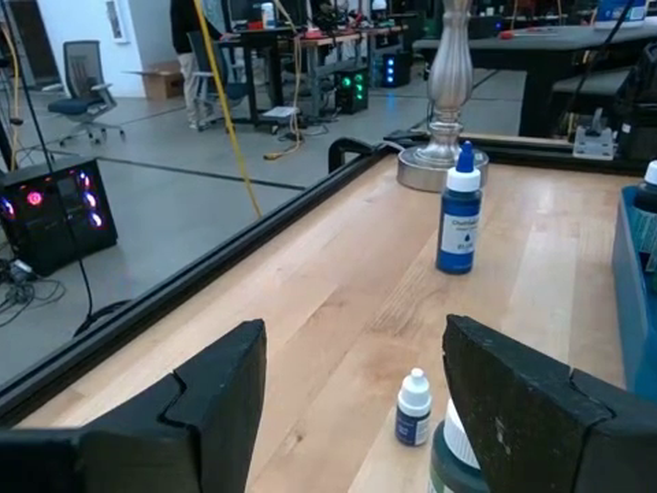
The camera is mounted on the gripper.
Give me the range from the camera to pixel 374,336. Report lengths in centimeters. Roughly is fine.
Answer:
Looks like 33 cm.
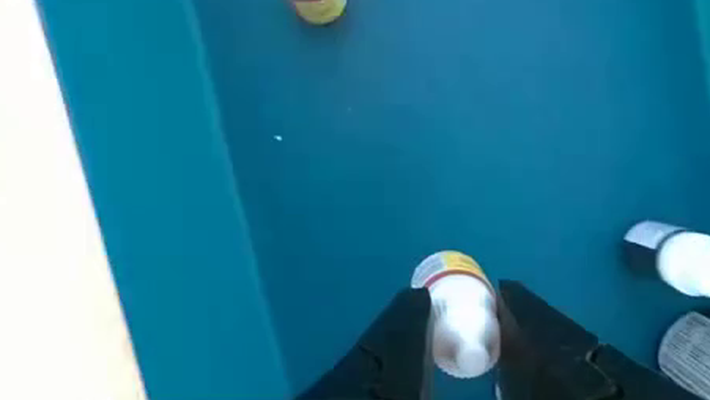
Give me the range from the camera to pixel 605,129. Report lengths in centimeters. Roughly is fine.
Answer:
Looks like 17 cm.
